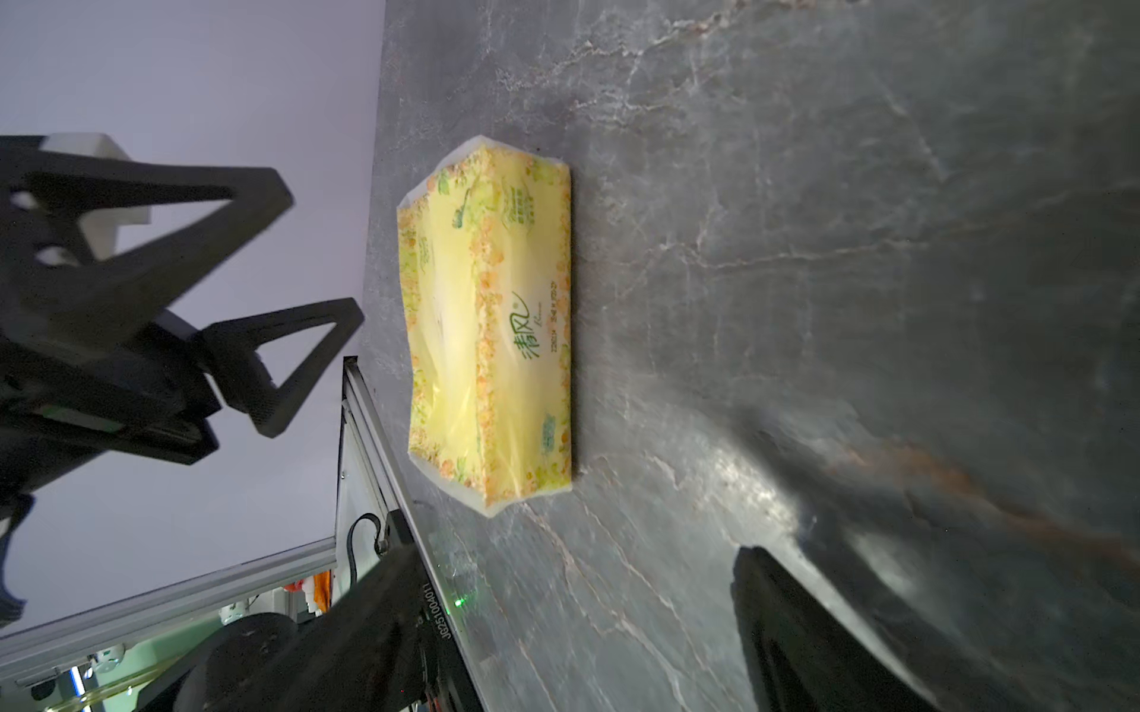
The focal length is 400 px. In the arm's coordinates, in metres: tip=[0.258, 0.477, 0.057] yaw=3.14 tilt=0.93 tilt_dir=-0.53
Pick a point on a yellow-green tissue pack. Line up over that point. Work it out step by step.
Yellow-green tissue pack: at (484, 218)
Spot straight below the gripper: (693, 523)
Error right in the picture ≈ -0.056 m
Error up in the picture ≈ 0.090 m
Picture right, in the arm's axes = (cos(yaw), sin(yaw)) = (cos(3.14), sin(3.14)) = (-1.000, 0.002)
Picture up, in the arm's axes = (-sin(yaw), cos(yaw)) = (-0.002, -1.000)
Move = error right · picture right + error up · picture up = -0.056 · (-1.000, 0.002) + 0.090 · (-0.002, -1.000) = (0.056, -0.090) m
New position = tip + move = (0.258, 0.477) + (0.056, -0.090) = (0.314, 0.387) m
Distance to move = √(0.056² + (-0.090)²) = 0.106 m
Lined up already (within 0.02 m)? 0.106 ≥ 0.02, so no
